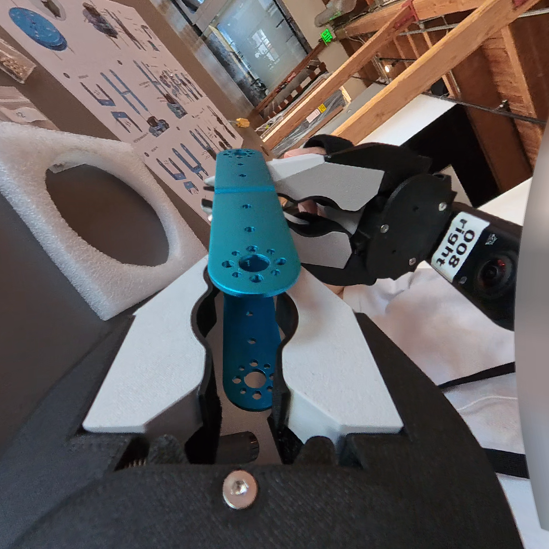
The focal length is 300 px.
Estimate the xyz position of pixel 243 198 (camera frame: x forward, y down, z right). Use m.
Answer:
(0.119, -0.030, -0.012)

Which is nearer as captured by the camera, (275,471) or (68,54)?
(275,471)

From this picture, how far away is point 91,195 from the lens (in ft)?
0.64

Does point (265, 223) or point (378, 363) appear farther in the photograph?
point (265, 223)

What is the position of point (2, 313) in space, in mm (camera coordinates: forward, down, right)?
(116, 16, -114)

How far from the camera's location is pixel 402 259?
217 millimetres

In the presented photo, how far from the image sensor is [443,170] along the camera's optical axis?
5060 millimetres

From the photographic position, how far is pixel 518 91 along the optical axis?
4.13 meters

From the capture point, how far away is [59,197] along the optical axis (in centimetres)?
17.2

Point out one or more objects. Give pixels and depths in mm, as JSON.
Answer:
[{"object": "blue bracket", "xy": [253, 234], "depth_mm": 101}]

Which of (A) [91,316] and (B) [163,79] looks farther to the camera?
(B) [163,79]

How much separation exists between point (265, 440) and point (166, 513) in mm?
177

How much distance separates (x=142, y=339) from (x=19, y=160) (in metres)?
0.14

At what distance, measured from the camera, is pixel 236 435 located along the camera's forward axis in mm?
171

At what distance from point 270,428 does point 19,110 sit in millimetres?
273

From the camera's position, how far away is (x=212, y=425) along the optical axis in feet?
0.55

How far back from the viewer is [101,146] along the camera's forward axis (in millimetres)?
206

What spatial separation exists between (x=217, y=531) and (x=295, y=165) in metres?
0.15
